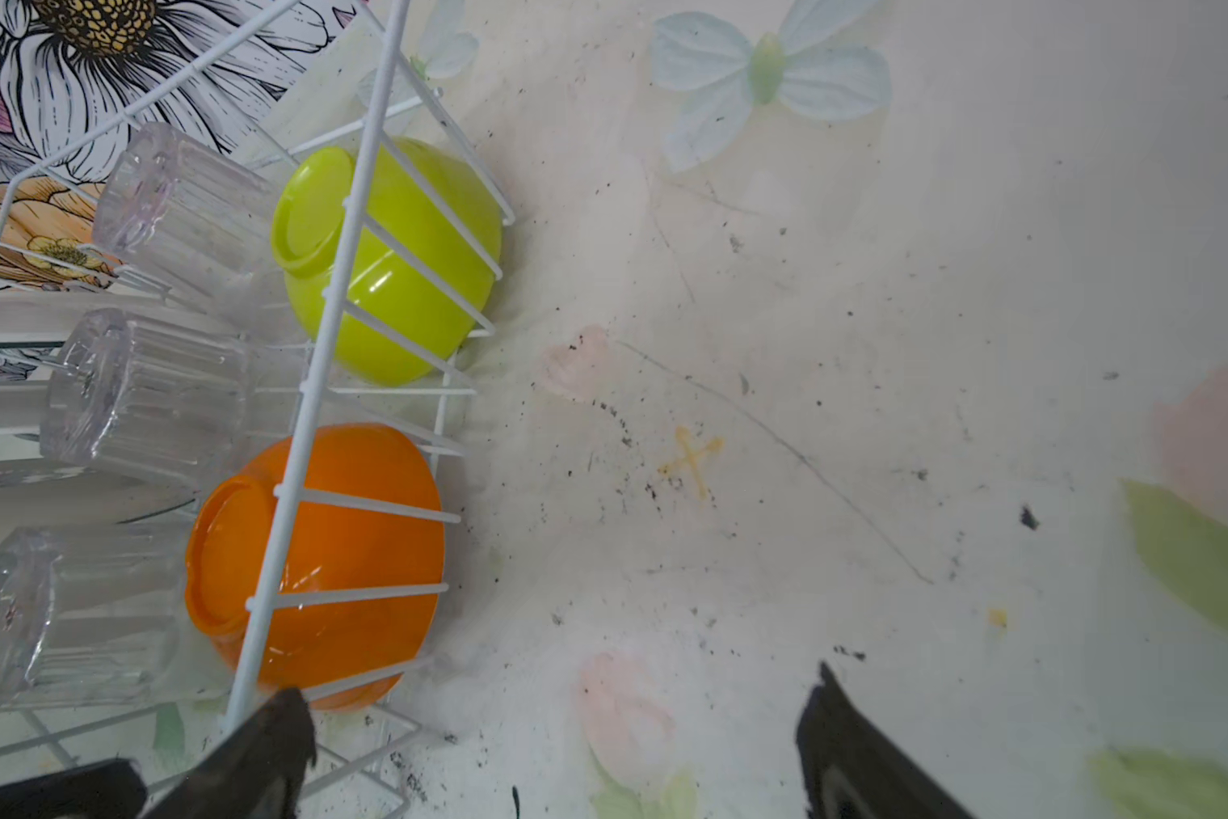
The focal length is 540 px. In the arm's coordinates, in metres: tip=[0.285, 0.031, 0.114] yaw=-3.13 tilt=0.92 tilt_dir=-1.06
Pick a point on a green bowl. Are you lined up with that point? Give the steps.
Green bowl: at (393, 293)
Where the gripper would land if lowered vertically: (719, 656)
Offset right in the picture: about -0.105 m
Offset up in the picture: about 0.130 m
Picture right, in the arm's axes = (cos(yaw), sin(yaw)) = (cos(-3.13), sin(-3.13)) = (-1.000, -0.012)
Picture up, in the arm's axes = (-sin(yaw), cos(yaw)) = (0.012, -1.000)
Move = offset right * picture right + offset up * picture up = -0.105 * (-1.000, -0.012) + 0.130 * (0.012, -1.000) = (0.107, -0.129) m
New position = tip + move = (0.285, 0.031) + (0.107, -0.129) = (0.392, -0.098) m
Length of the move = sqrt(0.107^2 + (-0.129)^2) = 0.168 m
Lined up (within 0.02 m)? 0.168 >= 0.02, so no
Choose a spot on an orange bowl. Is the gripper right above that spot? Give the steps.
Orange bowl: at (355, 549)
Where the gripper would land if lowered vertically: (719, 656)
Offset right in the picture: about -0.110 m
Offset up in the picture: about 0.033 m
Picture right, in the arm's axes = (cos(yaw), sin(yaw)) = (cos(-3.13), sin(-3.13)) = (-1.000, -0.012)
Picture up, in the arm's axes = (-sin(yaw), cos(yaw)) = (0.012, -1.000)
Move = offset right * picture right + offset up * picture up = -0.110 * (-1.000, -0.012) + 0.033 * (0.012, -1.000) = (0.110, -0.032) m
New position = tip + move = (0.285, 0.031) + (0.110, -0.032) = (0.395, -0.001) m
Length of the move = sqrt(0.110^2 + (-0.032)^2) = 0.115 m
Lined up (within 0.02 m)? 0.115 >= 0.02, so no
